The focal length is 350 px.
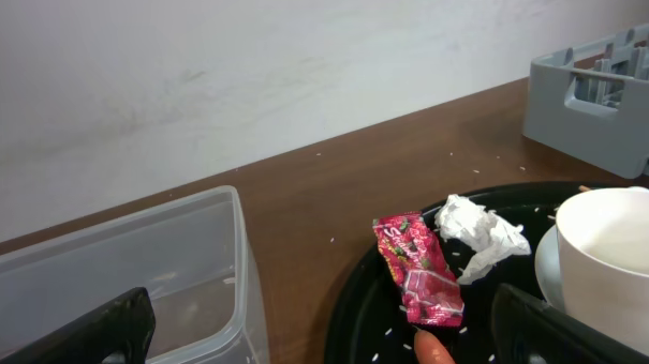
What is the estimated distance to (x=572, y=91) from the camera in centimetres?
40.8

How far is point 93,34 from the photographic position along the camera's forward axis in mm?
491

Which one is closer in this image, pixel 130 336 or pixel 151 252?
pixel 130 336

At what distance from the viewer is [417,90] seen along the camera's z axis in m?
0.644

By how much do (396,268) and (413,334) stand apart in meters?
0.060

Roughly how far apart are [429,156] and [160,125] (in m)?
0.427

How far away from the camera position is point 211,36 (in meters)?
0.527

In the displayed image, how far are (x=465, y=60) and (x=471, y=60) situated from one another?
14 millimetres

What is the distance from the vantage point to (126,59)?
1.683 ft

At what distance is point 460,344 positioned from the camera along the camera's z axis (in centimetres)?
25.2

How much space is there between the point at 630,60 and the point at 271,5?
52.3cm

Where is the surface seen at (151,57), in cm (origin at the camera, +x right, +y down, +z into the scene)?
(-25.9, -18.8, 52.0)

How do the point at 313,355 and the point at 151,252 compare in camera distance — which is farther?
the point at 151,252

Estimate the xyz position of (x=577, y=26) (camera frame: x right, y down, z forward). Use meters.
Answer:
(0.489, -0.302, 0.665)

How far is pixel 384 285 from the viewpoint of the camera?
310 mm

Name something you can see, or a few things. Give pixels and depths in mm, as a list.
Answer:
- crumpled tissue [480, 233]: 315 mm
- red wrapper [419, 269]: 307 mm

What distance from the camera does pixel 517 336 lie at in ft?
0.272
